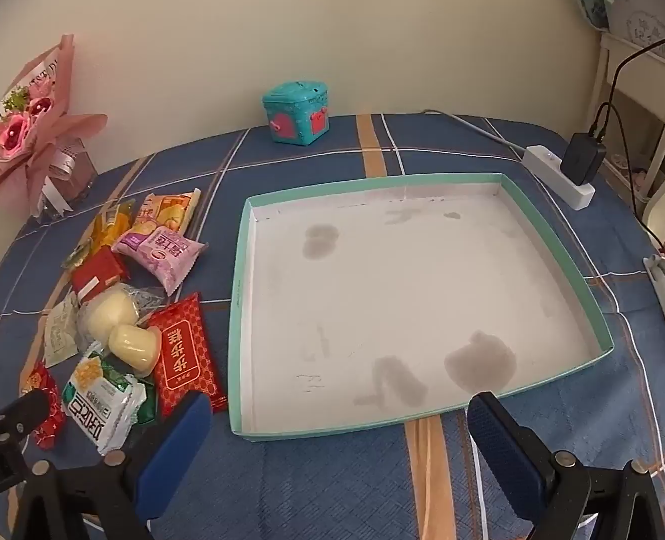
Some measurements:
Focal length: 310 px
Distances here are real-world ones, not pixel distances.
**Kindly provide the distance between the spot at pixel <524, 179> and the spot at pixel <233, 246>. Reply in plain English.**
Roughly 38.2 cm.

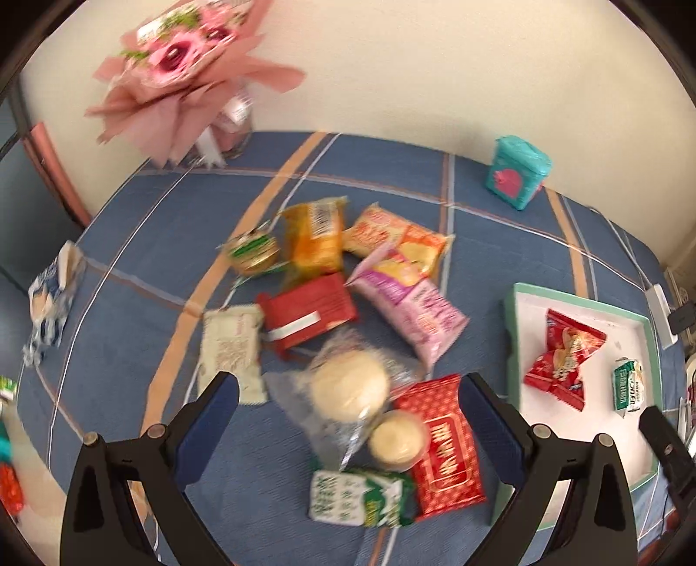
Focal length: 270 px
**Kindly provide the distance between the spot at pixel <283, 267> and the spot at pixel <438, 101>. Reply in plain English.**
Roughly 36.0 cm.

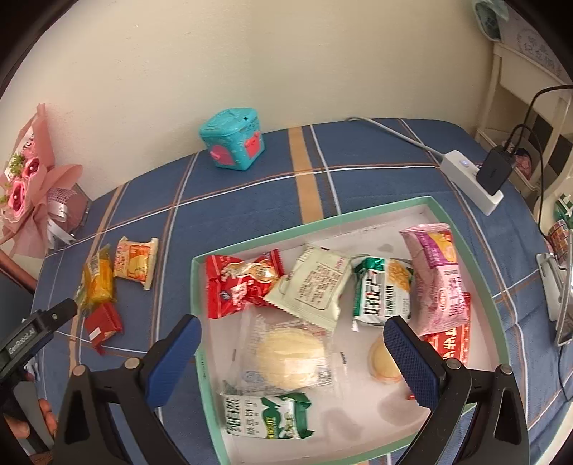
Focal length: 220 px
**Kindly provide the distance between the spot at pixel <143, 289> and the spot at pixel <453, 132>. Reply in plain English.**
Roughly 66.5 cm.

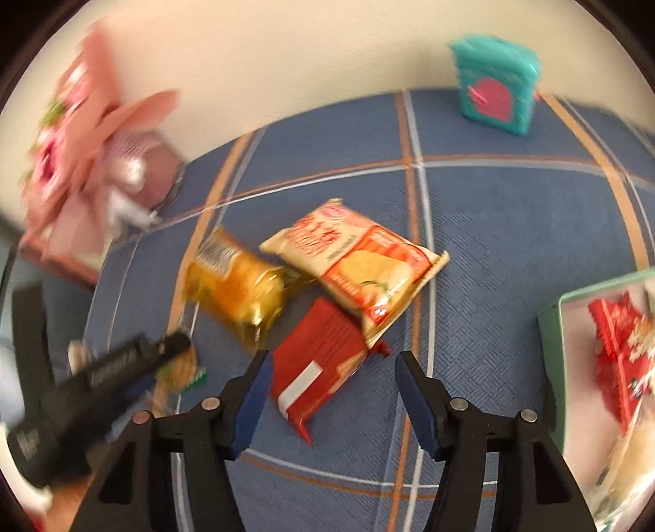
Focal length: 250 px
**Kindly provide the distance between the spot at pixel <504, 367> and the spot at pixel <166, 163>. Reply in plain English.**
Roughly 48.9 cm.

